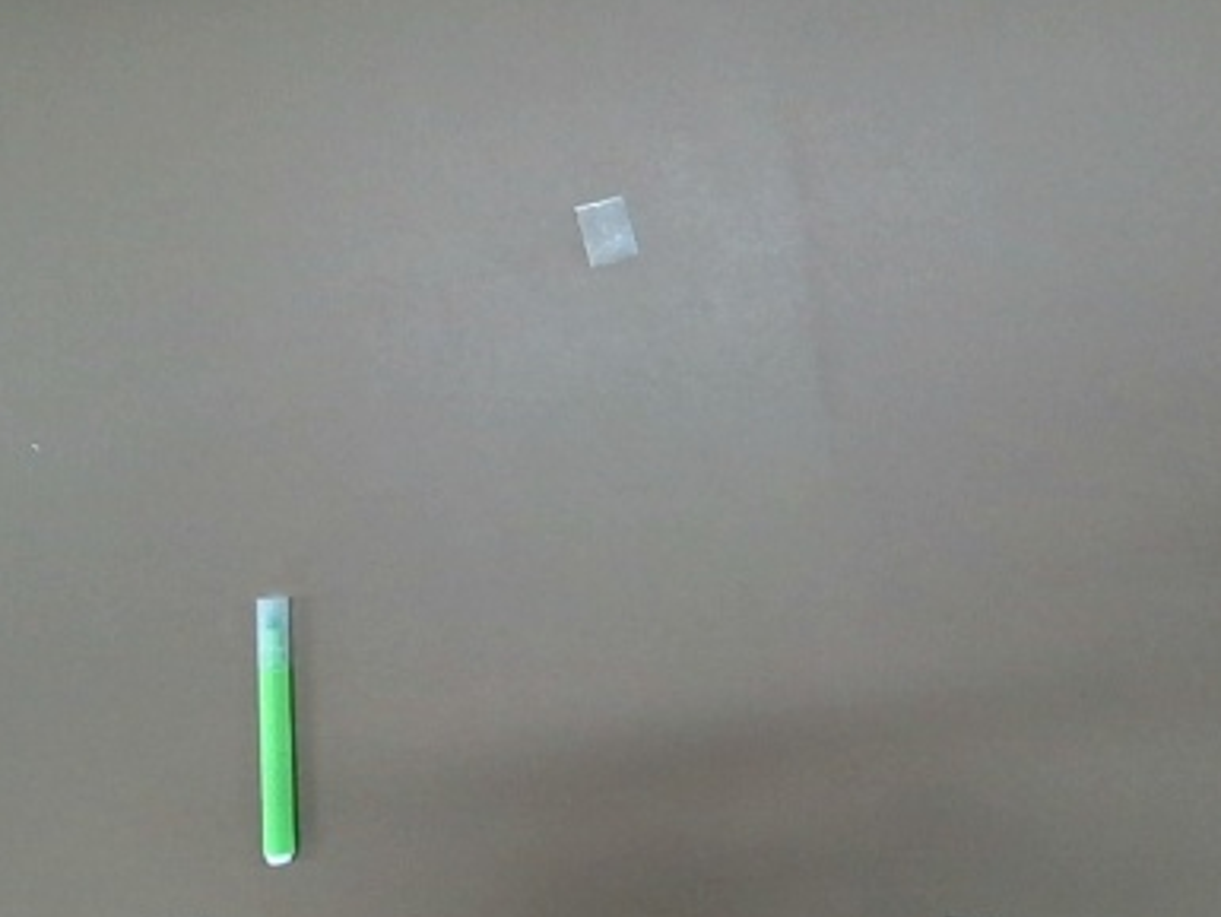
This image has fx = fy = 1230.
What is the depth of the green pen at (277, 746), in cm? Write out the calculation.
True size: about 12.9 cm
Edges: (272, 597), (281, 864)
Size in the image = sqrt((281 - 272)^2 + (864 - 597)^2) = 267 px
Depth = focal length * true size / size in the image = 1230 * 12.9 / 267 = 59.4 cm
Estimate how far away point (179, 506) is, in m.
0.587
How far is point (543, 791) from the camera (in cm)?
58.4
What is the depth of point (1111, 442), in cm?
57.3
